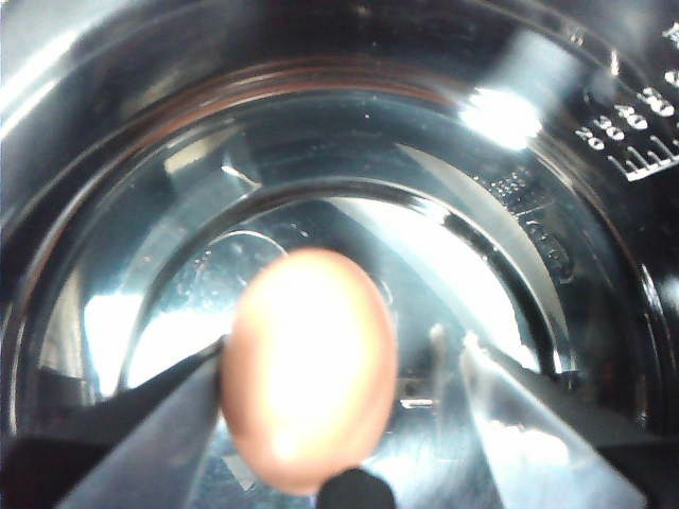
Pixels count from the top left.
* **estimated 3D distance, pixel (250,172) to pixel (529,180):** 8.4cm
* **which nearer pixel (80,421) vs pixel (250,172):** pixel (80,421)
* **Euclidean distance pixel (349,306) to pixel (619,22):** 7.7cm
